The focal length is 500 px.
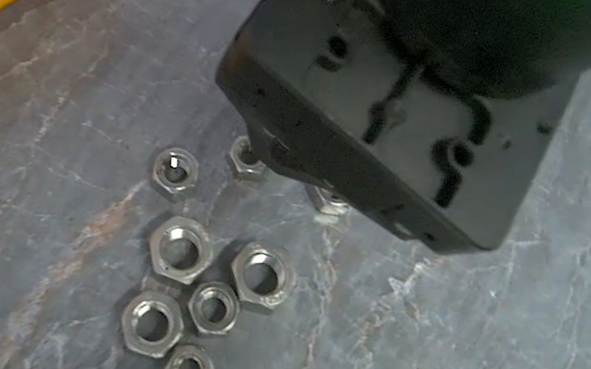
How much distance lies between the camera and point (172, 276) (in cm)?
18.6

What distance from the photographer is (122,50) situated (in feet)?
0.77

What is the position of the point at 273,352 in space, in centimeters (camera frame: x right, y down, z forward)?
(-1.0, 6.1, 19.6)

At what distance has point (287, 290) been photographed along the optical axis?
0.20m

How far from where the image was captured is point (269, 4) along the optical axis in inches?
3.85

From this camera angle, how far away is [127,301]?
0.19 meters

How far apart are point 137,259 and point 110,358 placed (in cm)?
3.8

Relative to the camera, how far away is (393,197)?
0.367ft

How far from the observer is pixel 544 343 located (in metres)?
0.23

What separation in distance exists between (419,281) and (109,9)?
187mm

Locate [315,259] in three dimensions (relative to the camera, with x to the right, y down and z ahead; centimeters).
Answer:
(0.6, 3.0, 21.6)

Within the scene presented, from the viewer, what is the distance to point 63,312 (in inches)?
7.15

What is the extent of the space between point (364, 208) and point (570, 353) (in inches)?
6.05

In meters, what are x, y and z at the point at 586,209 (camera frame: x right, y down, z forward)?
(0.129, 0.011, 0.258)

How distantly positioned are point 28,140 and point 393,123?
6.58 inches

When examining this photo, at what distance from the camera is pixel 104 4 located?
24.2 centimetres

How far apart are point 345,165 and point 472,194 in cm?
2.6

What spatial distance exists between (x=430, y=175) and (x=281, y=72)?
0.04 metres
